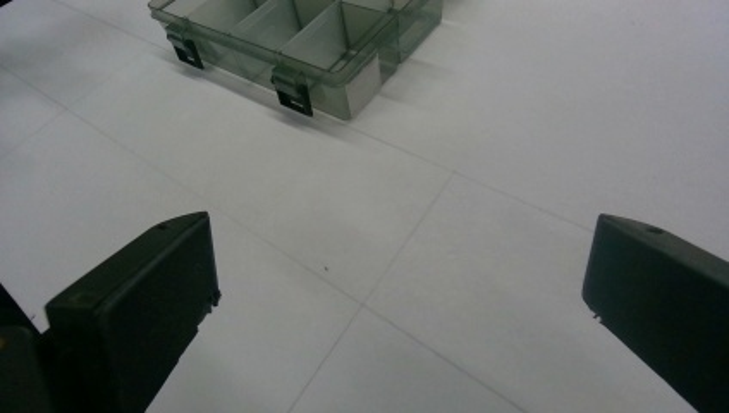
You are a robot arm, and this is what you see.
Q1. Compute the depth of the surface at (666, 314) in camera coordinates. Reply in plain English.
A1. The distance from the camera to the surface at (666, 314) is 7.0 cm.

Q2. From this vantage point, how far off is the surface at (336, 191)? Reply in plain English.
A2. The surface at (336, 191) appears at a camera distance of 22.4 cm.

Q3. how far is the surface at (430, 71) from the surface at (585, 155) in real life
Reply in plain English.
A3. The Euclidean distance from the surface at (585, 155) to the surface at (430, 71) measures 11.7 cm.

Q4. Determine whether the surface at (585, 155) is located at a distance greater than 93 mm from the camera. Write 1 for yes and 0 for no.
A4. 1

